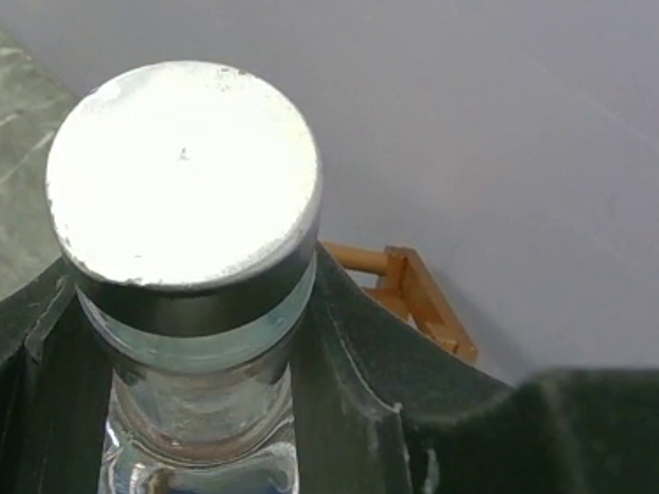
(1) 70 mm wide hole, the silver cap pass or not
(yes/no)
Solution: Yes
